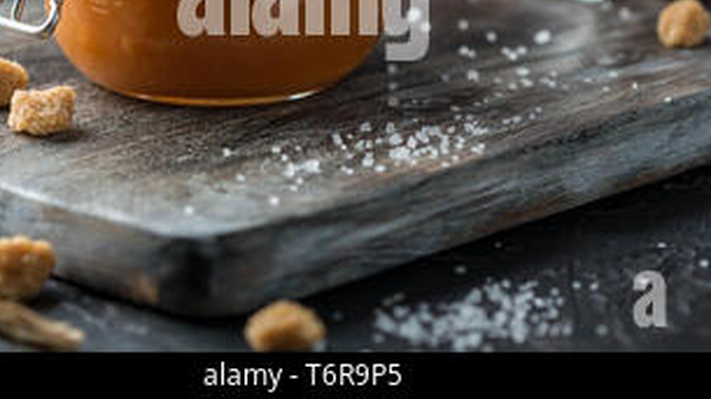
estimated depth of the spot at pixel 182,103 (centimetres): 64
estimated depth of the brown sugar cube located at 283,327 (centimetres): 55
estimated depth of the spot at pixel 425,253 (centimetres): 59
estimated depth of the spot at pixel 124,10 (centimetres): 63
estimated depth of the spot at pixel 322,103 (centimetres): 65
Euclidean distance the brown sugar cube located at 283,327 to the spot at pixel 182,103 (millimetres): 104
